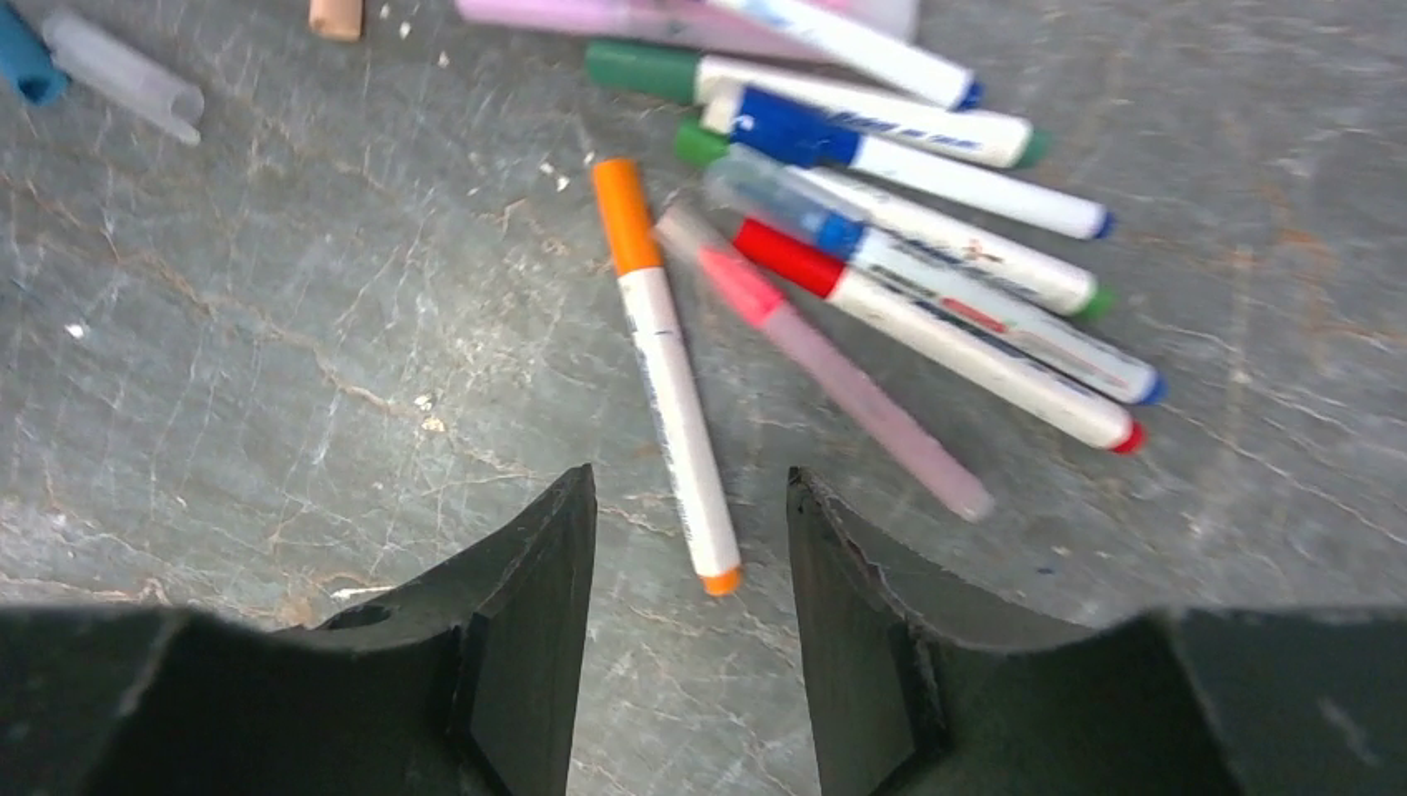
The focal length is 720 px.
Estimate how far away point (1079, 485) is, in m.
0.203
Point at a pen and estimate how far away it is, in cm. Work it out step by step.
Pixel: (691, 241)
Opposite edges: (664, 215), (988, 513)
Span in pixels = sqrt((988 - 664)**2 + (513 - 215)**2) = 440 px
True span ~ 12.4 cm
Depth = focal length * true span / span in pixels = 720 * 12.4 / 440 = 20.3 cm
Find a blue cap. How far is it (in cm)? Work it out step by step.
Pixel: (783, 128)
Opposite edges: (737, 114), (855, 154)
Span in pixels = sqrt((855 - 737)**2 + (154 - 114)**2) = 125 px
True span ~ 3.2 cm
Depth = focal length * true span / span in pixels = 720 * 3.2 / 125 = 18.4 cm
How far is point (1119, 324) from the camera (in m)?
0.198
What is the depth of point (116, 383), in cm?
21.2
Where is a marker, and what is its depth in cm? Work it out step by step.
Pixel: (642, 281)
Opposite edges: (610, 161), (725, 594)
Span in pixels = sqrt((725 - 610)**2 + (594 - 161)**2) = 448 px
True span ~ 12.2 cm
Depth = focal length * true span / span in pixels = 720 * 12.2 / 448 = 19.6 cm
